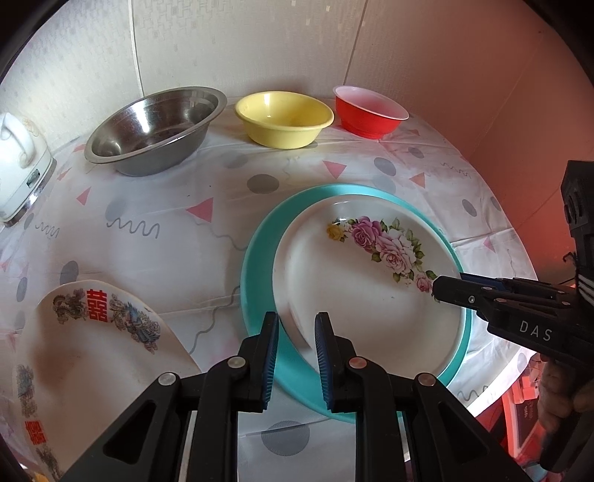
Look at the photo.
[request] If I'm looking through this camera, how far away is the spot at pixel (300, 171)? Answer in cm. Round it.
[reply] 23
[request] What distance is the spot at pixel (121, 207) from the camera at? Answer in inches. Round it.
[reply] 7
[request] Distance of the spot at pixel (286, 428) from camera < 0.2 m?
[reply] yes
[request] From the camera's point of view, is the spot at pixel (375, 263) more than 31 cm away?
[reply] no
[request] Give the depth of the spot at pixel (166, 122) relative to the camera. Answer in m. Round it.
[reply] 0.23
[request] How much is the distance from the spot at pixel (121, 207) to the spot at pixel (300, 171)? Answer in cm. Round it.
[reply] 19
